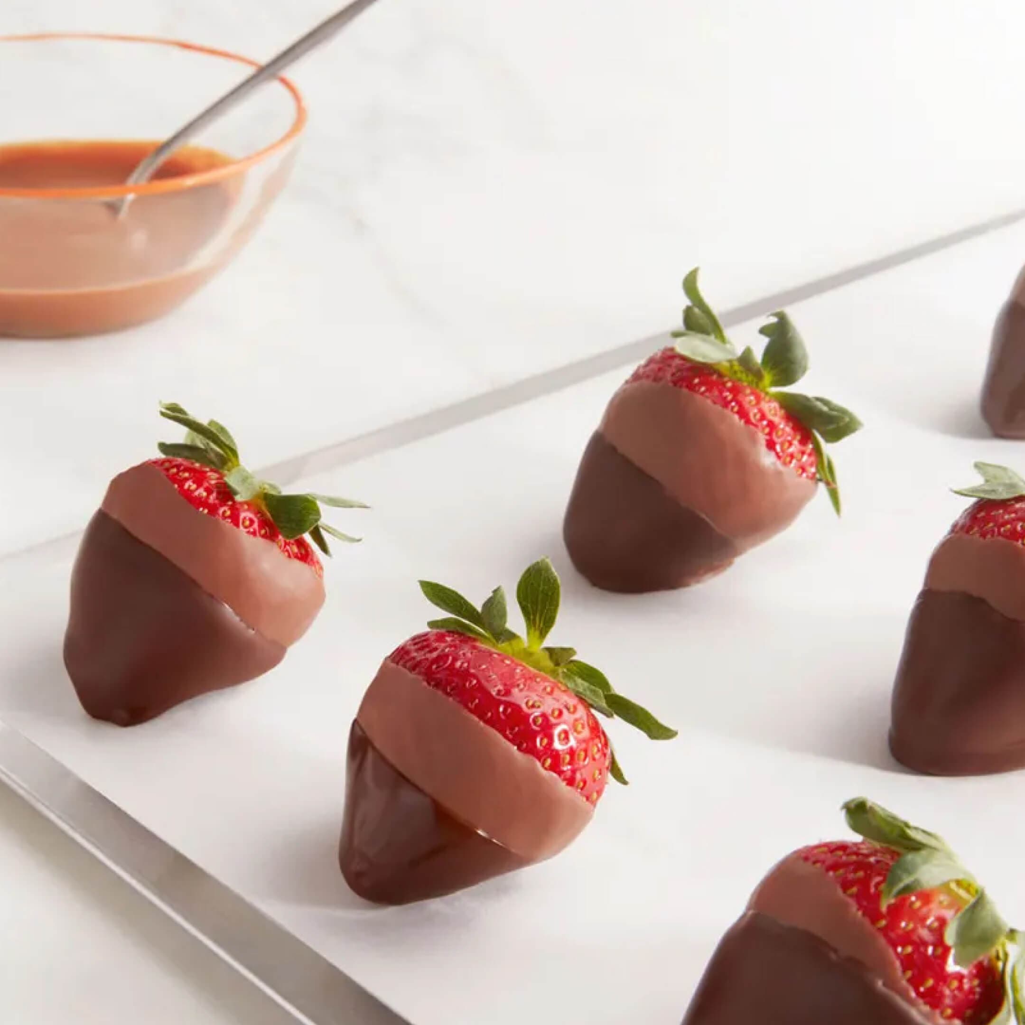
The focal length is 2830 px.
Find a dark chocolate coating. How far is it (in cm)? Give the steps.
Position in the image: (150, 631)
Endpoints: (72, 576), (232, 684)
Size in pixels = √((232 − 72)² + (684 − 576)²) = 193 px
True size ≈ 3.2 cm
Distance = focal length × true size ÷ size in pixels = 2830 × 3.2 ÷ 193 = 46.9 cm
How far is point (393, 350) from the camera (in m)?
0.640
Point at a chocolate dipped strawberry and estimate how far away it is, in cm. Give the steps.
Position in the image: (478, 750)
Endpoints: (370, 897), (558, 577)
Size in pixels = √((558 − 370)² + (897 − 577)²) = 371 px
True size ≈ 5.6 cm
Distance = focal length × true size ÷ size in pixels = 2830 × 5.6 ÷ 371 = 42.7 cm
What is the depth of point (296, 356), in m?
0.633
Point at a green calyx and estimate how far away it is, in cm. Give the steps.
Position in the image: (535, 649)
Endpoints: (420, 581), (670, 739)
Size in pixels = √((670 − 420)² + (739 − 581)²) = 296 px
True size ≈ 4.6 cm
Distance = focal length × true size ÷ size in pixels = 2830 × 4.6 ÷ 296 = 44.0 cm
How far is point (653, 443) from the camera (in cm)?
51.5
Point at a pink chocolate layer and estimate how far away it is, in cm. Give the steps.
Position in the image: (470, 766)
Endpoints: (367, 690), (570, 842)
Size in pixels = √((570 − 367)² + (842 − 690)²) = 254 px
True size ≈ 3.8 cm
Distance = focal length × true size ÷ size in pixels = 2830 × 3.8 ÷ 254 = 42.3 cm
